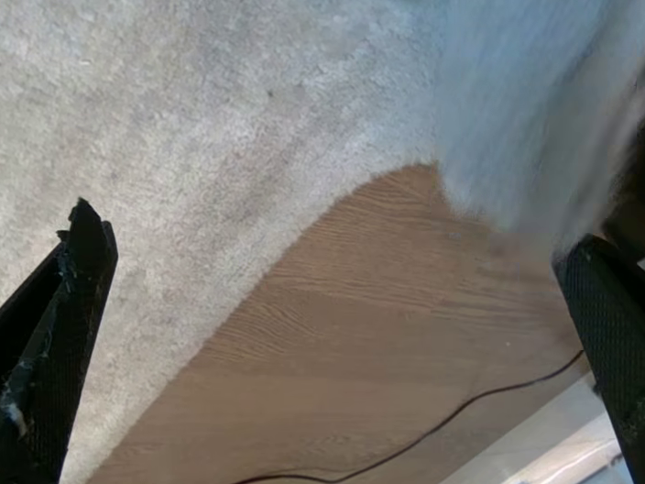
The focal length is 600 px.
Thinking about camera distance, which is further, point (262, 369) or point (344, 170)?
point (262, 369)

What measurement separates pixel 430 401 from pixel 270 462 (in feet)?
0.870

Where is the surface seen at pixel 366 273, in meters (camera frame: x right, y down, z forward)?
(0.040, 0.031, 0.565)

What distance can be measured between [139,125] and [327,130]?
0.131 m

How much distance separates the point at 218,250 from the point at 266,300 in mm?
93

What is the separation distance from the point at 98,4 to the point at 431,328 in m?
0.550

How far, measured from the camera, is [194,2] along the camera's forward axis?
0.300 meters

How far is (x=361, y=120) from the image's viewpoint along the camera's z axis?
1.368 ft

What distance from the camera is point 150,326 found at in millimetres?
466

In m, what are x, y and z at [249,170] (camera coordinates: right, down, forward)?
(-0.049, -0.048, 0.399)

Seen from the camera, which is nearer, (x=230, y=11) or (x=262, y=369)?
(x=230, y=11)

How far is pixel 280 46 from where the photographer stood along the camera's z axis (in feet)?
1.122

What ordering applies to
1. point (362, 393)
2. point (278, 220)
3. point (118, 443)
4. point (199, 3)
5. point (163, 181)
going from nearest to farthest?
point (199, 3), point (163, 181), point (278, 220), point (118, 443), point (362, 393)

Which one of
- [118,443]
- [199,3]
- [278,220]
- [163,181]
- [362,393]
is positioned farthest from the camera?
[362,393]

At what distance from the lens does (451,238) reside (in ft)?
1.942

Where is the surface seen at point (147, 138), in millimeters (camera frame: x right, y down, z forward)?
(-102, -60, 342)

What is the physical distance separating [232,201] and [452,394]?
0.639 m

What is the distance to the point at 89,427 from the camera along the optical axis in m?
0.526

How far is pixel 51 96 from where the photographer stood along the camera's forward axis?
296mm

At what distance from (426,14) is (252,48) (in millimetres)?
118

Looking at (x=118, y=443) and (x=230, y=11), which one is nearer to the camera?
(x=230, y=11)

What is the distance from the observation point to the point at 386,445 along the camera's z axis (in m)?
0.965

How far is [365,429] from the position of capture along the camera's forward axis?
34.42 inches
